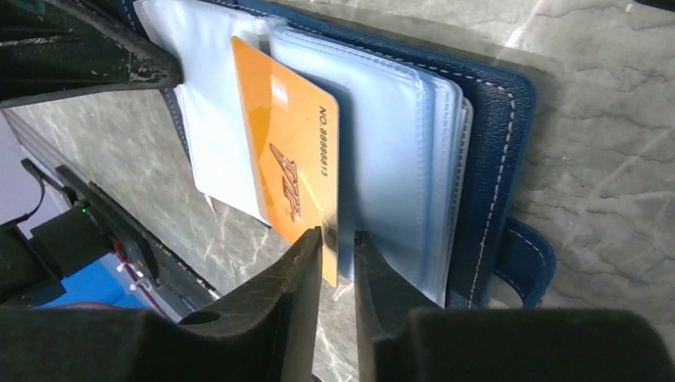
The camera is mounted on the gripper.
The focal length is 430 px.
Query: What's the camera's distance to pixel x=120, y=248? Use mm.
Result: Approximately 476 mm.
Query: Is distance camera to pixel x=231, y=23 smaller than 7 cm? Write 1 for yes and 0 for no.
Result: 0
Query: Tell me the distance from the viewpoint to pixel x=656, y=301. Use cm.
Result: The depth is 9.5 cm.
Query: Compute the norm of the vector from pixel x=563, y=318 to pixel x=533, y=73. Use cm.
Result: Somewhere around 7.0 cm.
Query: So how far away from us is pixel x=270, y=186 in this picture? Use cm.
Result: Its depth is about 17.0 cm.
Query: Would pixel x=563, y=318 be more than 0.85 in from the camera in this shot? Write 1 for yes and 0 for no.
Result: 1
